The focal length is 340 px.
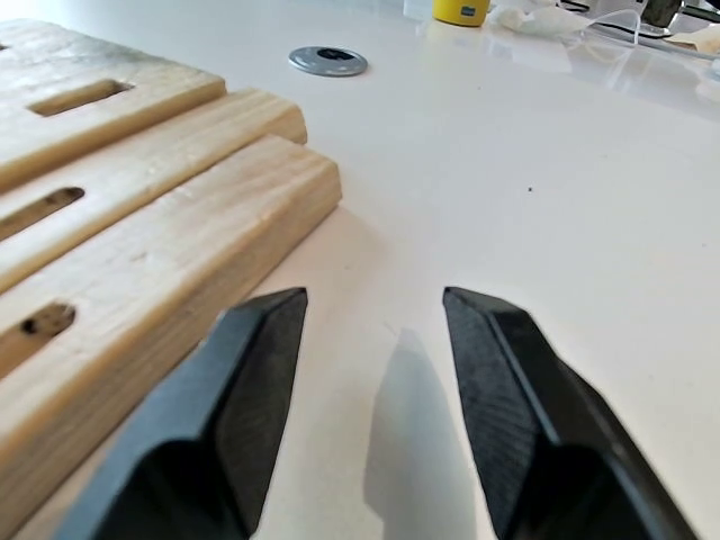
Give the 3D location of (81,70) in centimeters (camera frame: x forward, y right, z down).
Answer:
(14.7, -12.4, -9.4)

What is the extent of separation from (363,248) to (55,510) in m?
0.109

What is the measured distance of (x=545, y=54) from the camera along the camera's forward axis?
1.200 ft

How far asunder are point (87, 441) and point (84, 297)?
0.106ft

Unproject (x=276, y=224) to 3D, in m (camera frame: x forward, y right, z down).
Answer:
(0.110, -0.029, -0.020)

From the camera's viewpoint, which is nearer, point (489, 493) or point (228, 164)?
point (489, 493)

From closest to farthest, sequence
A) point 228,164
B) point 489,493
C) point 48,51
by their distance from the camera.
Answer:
point 489,493 < point 228,164 < point 48,51

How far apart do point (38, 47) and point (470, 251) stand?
0.738 ft

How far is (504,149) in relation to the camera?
7.82 inches

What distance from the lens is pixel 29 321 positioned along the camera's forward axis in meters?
0.076

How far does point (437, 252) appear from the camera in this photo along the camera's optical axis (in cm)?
13.5

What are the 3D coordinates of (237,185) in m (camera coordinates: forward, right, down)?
(0.116, -0.043, -0.034)

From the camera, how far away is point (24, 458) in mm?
63

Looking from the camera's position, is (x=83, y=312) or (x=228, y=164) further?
(x=228, y=164)

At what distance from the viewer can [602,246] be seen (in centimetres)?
14.8

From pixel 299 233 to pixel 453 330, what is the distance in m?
0.065

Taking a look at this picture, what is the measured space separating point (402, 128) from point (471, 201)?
7.4cm

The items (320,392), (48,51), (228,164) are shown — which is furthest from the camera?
(48,51)

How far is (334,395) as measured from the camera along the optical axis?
0.307ft

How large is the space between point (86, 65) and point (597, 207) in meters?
0.247

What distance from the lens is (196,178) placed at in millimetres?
115

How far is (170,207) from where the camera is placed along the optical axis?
0.342ft

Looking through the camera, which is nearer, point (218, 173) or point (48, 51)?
point (218, 173)
